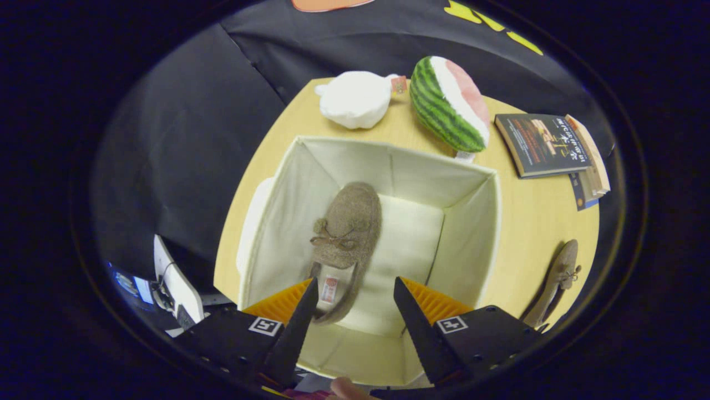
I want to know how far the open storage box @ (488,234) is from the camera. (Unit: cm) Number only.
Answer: 10.6
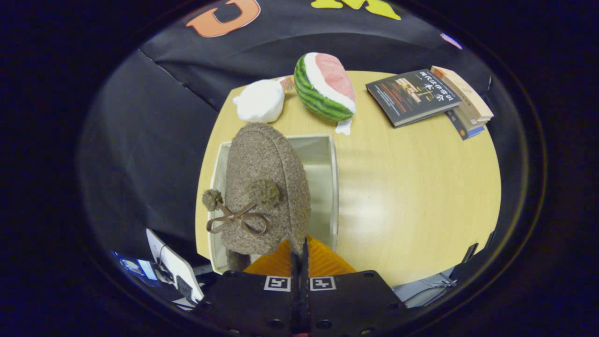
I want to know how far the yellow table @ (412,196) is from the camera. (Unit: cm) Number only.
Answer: 27.7
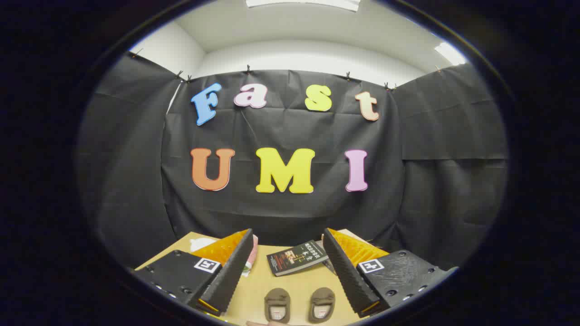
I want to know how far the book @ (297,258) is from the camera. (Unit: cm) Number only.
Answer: 52.4
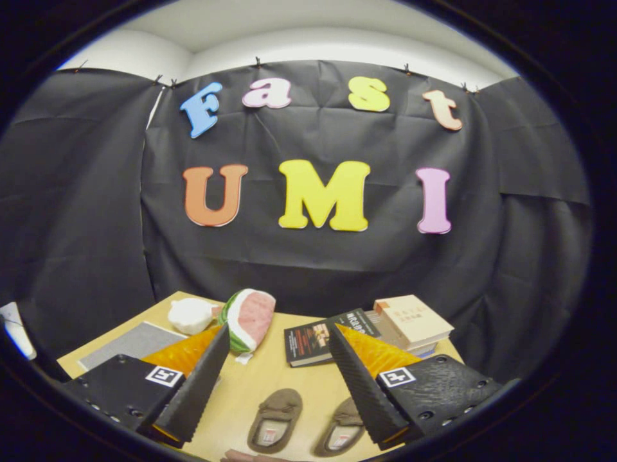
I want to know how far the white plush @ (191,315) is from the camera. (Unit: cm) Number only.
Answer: 51.5
